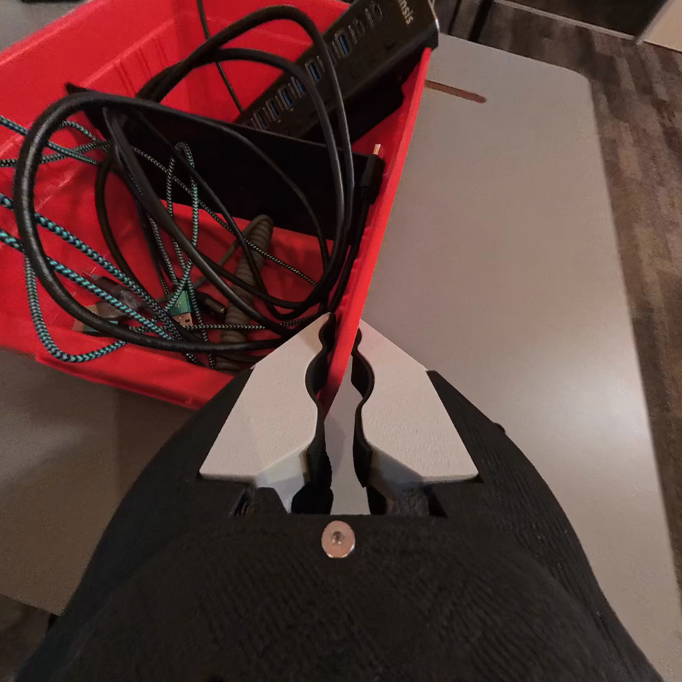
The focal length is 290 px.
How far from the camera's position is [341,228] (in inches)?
5.97

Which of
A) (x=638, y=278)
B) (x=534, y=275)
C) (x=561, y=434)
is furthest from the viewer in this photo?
(x=638, y=278)

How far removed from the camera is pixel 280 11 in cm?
15.0

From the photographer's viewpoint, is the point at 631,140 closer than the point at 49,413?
No

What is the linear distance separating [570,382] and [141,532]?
0.884 ft

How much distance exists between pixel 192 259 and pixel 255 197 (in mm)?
113

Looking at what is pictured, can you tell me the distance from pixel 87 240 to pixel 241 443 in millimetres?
223

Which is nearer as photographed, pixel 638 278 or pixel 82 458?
pixel 82 458

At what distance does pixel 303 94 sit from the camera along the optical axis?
0.208 metres

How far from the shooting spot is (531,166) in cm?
33.2

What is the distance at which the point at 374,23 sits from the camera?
18.9 cm

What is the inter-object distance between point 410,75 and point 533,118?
28.9 cm

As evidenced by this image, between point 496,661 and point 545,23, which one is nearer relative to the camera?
point 496,661

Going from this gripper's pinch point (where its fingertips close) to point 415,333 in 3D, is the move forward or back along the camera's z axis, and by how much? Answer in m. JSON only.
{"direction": "forward", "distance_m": 0.069}

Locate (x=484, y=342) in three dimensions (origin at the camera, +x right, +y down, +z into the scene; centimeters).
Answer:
(11.3, 0.1, 22.6)

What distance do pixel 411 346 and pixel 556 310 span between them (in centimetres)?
14.0

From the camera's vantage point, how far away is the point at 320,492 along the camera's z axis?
0.554 ft

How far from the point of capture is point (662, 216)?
1485mm

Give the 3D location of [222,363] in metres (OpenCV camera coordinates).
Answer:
(-0.075, 0.014, 0.179)

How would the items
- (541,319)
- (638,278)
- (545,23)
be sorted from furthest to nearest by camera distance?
1. (545,23)
2. (638,278)
3. (541,319)

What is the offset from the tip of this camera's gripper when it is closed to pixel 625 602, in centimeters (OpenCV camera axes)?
(16.2, 16.2, 0.9)

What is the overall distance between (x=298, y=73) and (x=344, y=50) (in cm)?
7.8

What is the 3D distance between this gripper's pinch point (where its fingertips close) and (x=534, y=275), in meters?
0.212

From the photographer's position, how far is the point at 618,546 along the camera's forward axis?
0.174 meters

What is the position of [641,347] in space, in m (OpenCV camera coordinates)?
(1.183, 0.024, 1.126)

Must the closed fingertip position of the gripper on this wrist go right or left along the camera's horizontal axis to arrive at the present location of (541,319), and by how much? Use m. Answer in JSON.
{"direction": "right", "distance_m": 0.169}

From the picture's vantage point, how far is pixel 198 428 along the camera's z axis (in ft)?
0.249
